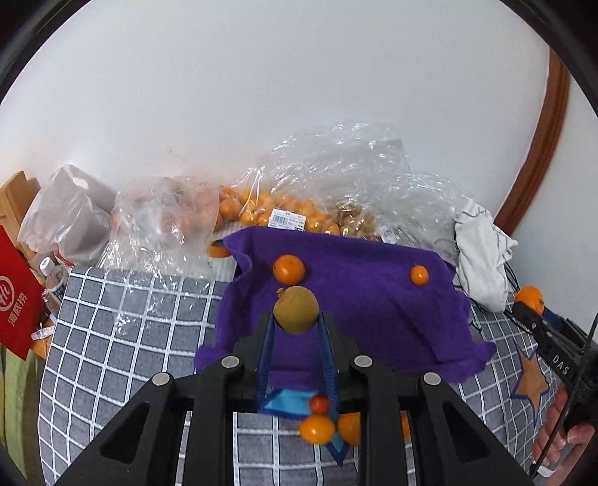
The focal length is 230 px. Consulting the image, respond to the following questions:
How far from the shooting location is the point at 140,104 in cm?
27.9

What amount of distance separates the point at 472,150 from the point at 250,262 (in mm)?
531

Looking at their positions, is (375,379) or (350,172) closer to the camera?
(375,379)

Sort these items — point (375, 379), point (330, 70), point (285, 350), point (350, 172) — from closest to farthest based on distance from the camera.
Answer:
point (375, 379) → point (285, 350) → point (330, 70) → point (350, 172)

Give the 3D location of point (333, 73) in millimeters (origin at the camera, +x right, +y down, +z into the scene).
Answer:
(62, -304, 283)

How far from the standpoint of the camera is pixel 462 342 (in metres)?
0.247

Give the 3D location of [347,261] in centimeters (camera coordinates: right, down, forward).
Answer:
(8.0, 0.4, 34.6)

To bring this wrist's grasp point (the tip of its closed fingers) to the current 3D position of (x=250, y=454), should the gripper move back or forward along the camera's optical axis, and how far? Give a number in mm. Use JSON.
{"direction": "forward", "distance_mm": 30}

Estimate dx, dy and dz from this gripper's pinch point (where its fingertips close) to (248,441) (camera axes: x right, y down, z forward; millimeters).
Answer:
(-46, 144, 40)

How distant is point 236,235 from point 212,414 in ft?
0.914

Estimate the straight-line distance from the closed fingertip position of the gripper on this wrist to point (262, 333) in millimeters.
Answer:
37

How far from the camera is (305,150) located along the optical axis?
0.347m

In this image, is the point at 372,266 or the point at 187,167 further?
the point at 187,167

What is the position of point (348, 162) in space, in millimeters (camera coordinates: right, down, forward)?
(95, -170, 373)

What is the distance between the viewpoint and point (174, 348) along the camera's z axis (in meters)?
0.224

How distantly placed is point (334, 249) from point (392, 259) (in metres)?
0.101

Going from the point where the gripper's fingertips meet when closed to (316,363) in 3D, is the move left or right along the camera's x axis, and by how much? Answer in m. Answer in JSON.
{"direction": "right", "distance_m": 0.024}

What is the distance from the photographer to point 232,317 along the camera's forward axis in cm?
23.2

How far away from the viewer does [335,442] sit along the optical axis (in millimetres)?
180

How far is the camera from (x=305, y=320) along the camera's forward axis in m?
0.113

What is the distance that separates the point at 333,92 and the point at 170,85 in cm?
28.5

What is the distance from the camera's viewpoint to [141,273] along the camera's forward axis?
267mm

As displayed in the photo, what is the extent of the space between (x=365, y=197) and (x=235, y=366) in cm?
37.9

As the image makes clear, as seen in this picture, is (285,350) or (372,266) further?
(372,266)

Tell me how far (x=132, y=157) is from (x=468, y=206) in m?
0.779

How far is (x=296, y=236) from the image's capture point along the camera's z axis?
0.332m

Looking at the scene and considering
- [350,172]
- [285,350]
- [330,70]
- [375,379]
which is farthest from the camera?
[350,172]
